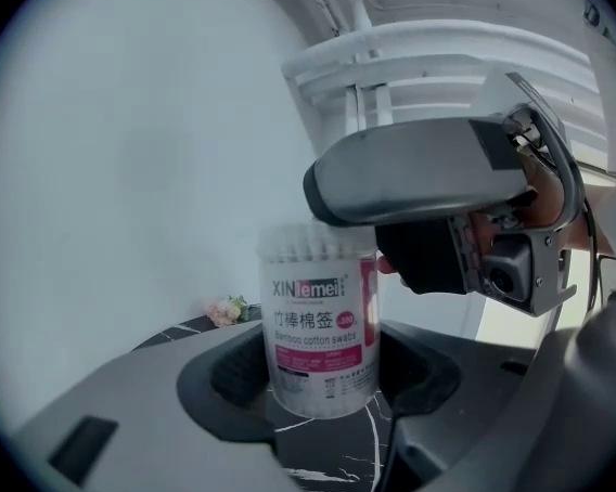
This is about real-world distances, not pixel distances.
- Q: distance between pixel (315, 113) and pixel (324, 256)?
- Approx. 1474 mm.
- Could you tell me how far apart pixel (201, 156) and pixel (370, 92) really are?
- Approx. 1096 mm.
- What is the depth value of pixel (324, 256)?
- Approx. 60 mm.
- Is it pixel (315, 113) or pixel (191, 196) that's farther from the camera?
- Pixel (315, 113).
